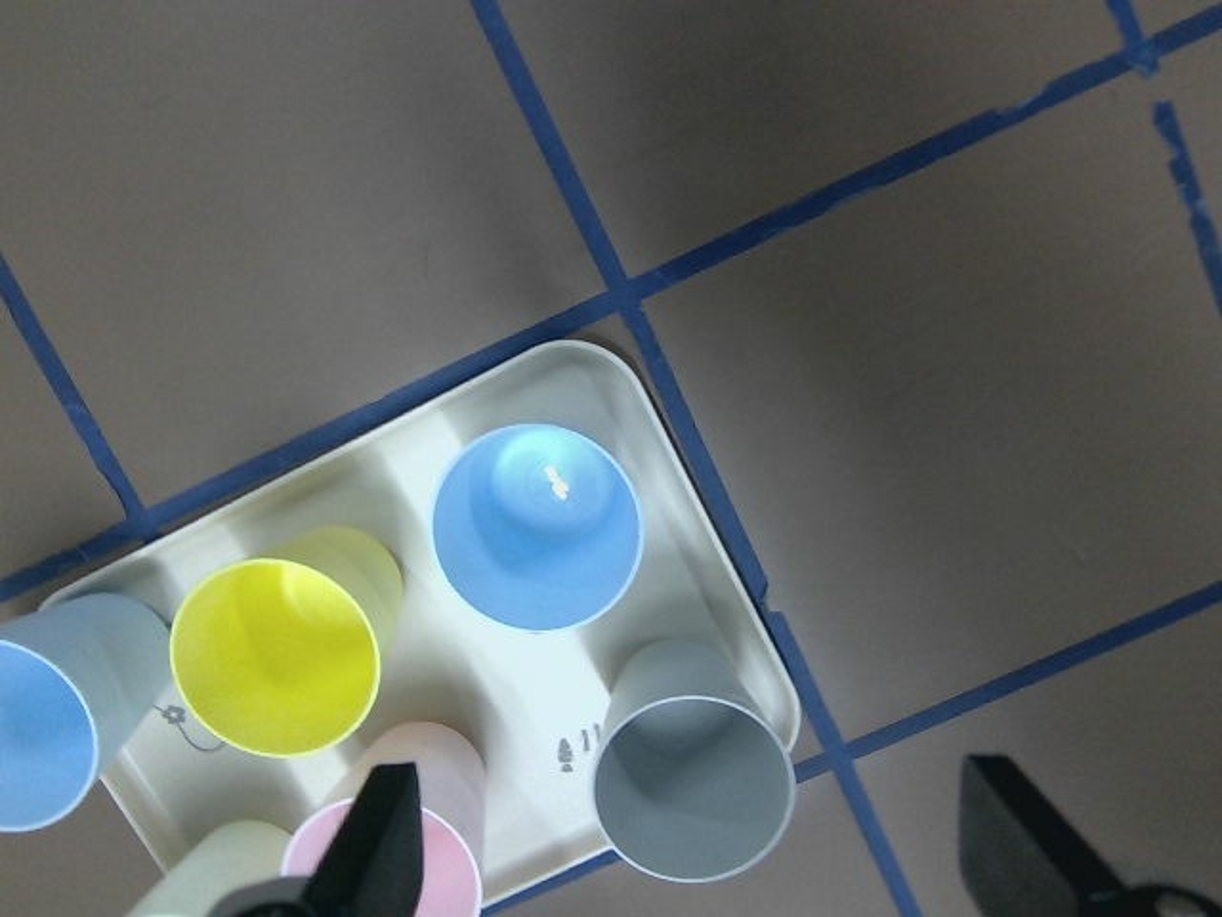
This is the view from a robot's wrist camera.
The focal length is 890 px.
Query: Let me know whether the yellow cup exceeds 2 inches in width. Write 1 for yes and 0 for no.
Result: 1
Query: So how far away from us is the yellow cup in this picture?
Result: about 14.5 inches
